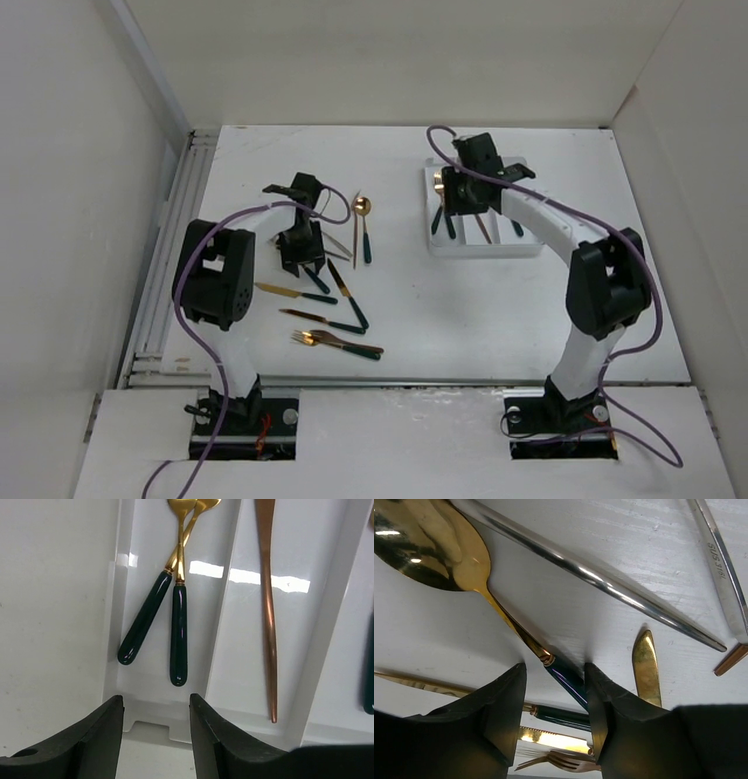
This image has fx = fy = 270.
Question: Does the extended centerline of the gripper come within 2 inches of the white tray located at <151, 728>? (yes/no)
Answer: No

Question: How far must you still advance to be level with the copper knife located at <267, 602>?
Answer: 3.7 inches

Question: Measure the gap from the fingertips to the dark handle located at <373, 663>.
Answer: 7.3 inches

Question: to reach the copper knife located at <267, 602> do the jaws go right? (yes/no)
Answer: Yes

